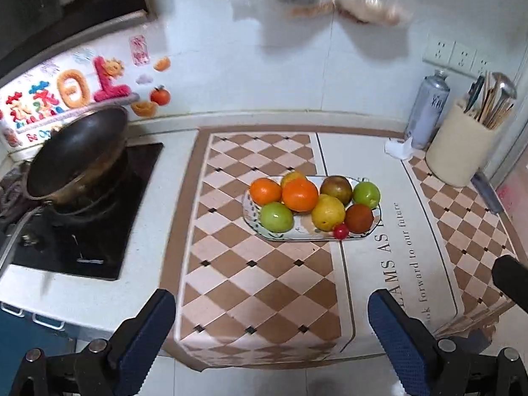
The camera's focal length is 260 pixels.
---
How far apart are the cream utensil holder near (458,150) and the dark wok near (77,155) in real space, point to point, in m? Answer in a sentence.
The distance from the cream utensil holder near (458,150) to the dark wok near (77,155) is 0.970 m.
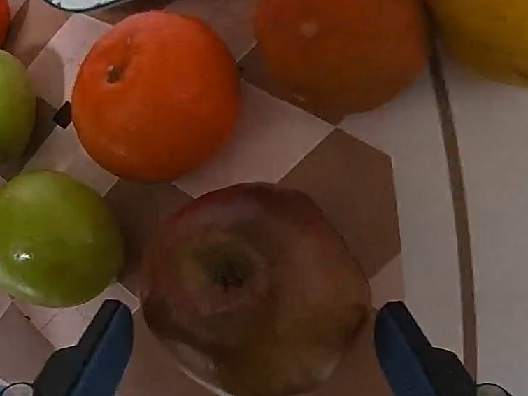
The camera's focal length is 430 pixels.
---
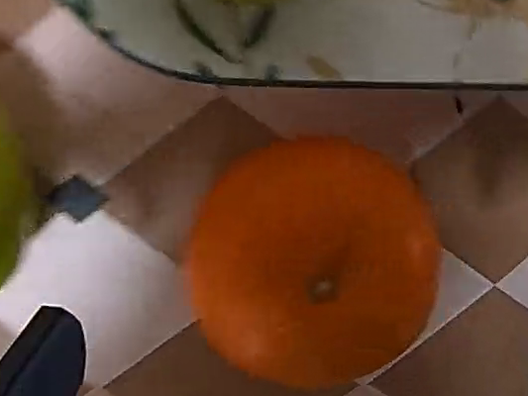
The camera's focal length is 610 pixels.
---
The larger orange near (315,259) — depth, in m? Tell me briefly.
The depth of the larger orange near (315,259) is 0.129 m.
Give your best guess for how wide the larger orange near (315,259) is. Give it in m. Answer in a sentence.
To grasp the larger orange near (315,259), the gripper must open about 0.061 m.
